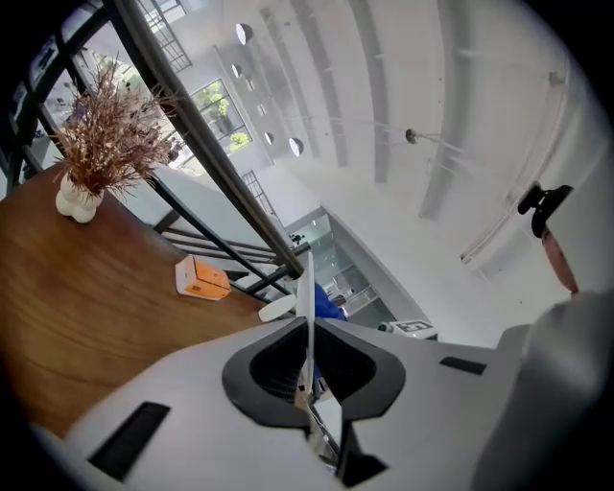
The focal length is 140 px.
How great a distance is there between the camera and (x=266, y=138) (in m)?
5.07

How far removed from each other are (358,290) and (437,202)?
118.04 inches

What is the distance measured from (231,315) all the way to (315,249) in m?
4.58

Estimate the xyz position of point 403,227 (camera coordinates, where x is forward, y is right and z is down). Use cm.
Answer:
(257.5, 191.8, -40.2)

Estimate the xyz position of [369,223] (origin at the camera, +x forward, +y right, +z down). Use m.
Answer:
(2.860, 1.303, -0.499)

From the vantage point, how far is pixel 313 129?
3999 millimetres

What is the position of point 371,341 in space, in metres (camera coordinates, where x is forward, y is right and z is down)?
(0.067, 0.035, 0.052)

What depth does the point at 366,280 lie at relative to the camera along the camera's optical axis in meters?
4.14

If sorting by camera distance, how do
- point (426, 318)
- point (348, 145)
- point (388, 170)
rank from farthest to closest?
point (348, 145) → point (388, 170) → point (426, 318)

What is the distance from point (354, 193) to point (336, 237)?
5.737ft

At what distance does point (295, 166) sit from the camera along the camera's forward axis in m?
5.13

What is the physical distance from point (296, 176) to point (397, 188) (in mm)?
3205

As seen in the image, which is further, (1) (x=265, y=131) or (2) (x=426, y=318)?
(1) (x=265, y=131)

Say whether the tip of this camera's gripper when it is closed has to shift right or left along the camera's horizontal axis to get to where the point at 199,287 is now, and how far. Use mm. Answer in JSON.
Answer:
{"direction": "left", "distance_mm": 297}

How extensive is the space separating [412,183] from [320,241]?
318.2 cm

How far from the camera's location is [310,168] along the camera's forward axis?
4.72 m

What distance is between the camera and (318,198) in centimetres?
379.2

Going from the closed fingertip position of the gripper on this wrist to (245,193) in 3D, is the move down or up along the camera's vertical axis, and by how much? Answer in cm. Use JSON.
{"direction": "up", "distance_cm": 24.6}

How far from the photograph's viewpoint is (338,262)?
15.579 ft

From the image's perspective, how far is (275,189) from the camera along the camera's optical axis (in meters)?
4.79

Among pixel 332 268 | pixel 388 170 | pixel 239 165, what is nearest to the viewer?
pixel 388 170

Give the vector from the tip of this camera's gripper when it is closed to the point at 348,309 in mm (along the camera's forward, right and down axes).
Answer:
(3719, 1162, 1682)

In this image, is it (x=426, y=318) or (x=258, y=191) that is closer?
(x=426, y=318)

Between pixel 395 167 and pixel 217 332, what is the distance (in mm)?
3734

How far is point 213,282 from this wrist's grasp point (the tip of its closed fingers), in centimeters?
39.7

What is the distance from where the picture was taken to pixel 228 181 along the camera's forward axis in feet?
1.34

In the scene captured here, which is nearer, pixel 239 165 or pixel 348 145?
pixel 348 145
